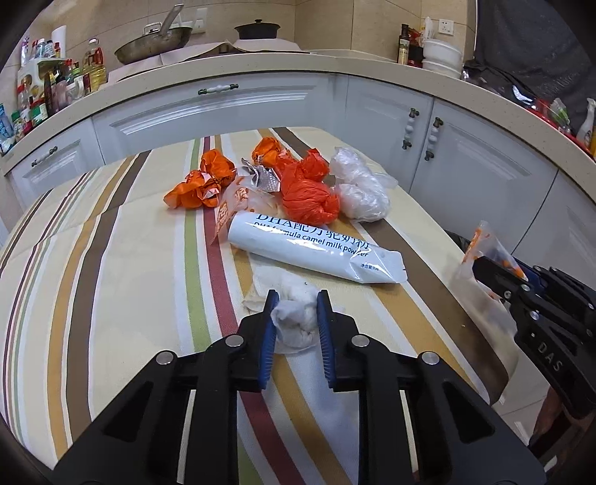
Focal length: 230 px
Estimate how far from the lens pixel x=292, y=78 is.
About 0.604 meters

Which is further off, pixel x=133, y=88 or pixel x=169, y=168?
Pixel x=133, y=88

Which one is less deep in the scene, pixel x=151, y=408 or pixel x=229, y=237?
Pixel x=151, y=408

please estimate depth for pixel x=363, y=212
About 0.193 meters

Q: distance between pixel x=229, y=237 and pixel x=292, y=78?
About 0.684 meters

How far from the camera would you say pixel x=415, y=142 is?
About 0.514 meters

